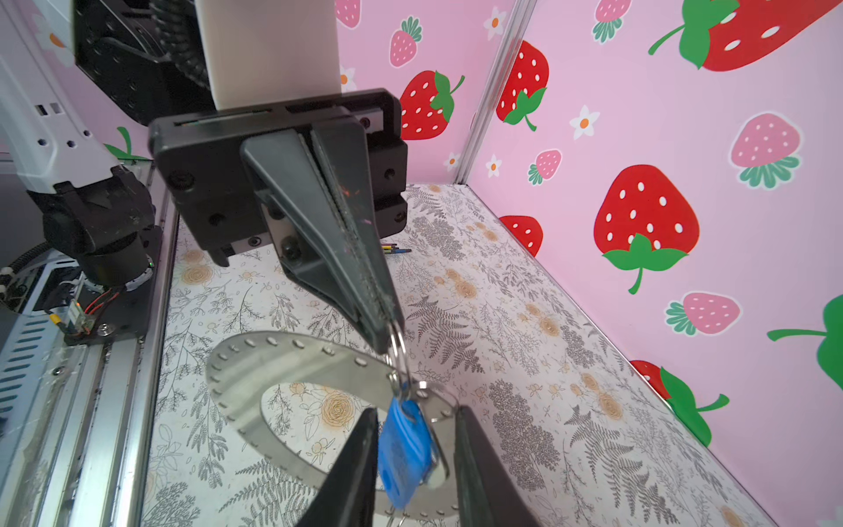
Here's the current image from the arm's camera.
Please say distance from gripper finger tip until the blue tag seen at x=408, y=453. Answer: about 0.7 centimeters
